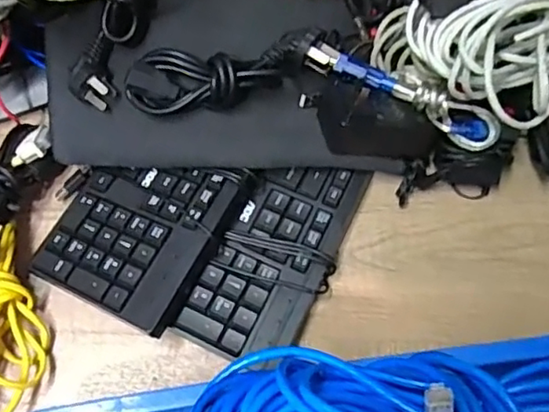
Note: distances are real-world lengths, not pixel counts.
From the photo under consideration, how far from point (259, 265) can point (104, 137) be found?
168 millimetres

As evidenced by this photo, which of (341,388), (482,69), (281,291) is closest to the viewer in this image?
(341,388)

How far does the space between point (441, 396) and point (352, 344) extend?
20.6cm

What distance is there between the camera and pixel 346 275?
511 millimetres

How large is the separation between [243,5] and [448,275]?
278 mm

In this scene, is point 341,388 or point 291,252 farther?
point 291,252

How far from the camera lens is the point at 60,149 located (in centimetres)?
50.9

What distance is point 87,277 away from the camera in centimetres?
46.7

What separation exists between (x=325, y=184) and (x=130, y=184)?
0.532 feet

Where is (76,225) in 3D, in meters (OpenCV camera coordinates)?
(-0.162, 0.016, 0.495)

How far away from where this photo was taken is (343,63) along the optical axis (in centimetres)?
48.1

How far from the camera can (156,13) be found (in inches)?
19.14

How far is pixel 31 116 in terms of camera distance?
0.552 m

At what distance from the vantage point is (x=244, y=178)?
0.487 metres

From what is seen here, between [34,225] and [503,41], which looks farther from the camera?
[34,225]

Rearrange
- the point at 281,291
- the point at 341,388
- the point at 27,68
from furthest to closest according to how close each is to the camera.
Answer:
1. the point at 27,68
2. the point at 281,291
3. the point at 341,388

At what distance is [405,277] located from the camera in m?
0.507

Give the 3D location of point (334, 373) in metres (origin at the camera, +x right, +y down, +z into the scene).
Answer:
(0.035, 0.098, 0.361)

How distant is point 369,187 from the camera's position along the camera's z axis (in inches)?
21.19

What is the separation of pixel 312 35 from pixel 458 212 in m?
0.195

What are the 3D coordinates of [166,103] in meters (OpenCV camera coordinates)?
(-0.085, -0.080, 0.473)

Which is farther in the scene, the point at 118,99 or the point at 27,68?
the point at 27,68

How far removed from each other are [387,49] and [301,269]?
0.633 ft
